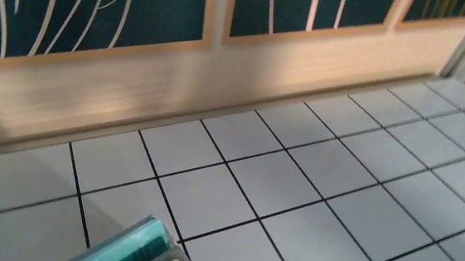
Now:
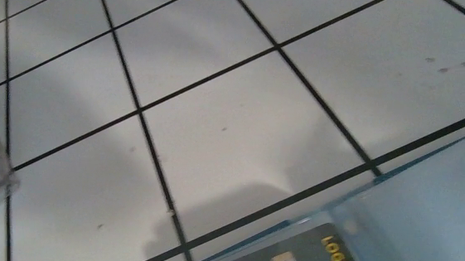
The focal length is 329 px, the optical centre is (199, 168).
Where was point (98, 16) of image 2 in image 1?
[242, 202]
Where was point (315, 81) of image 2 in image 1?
out of view
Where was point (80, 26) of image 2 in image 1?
[230, 207]
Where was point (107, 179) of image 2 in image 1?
out of view
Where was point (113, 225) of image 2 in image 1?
out of view
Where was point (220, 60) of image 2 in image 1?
out of view
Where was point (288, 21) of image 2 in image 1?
[375, 248]
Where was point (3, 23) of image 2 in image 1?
[155, 181]
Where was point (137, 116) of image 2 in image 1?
out of view
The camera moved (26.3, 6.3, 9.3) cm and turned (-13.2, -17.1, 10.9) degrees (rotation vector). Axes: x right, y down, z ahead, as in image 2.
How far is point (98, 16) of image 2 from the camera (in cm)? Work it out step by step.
Match in image 1: (242, 202)
Lens distortion: small
Without the rotation = (242, 202) rotated by (13.2, 17.1, -10.9) degrees = (348, 106)
Disparity in x = 348 − 98 = 250 px
Pixels from centre = 348 − 199 = 149 px
Depth = (focal length × move right − pixels from centre × move ahead) ÷ disparity = (329 × 26.3 − 149 × 9.3) ÷ 250 = (8652.7 − 1385.7) ÷ 250 = 7267 ÷ 250 = 29.1 cm
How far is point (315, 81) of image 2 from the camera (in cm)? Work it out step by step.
Match in image 1: out of view, so can't triangulate
Depth ≈ 19.2 cm
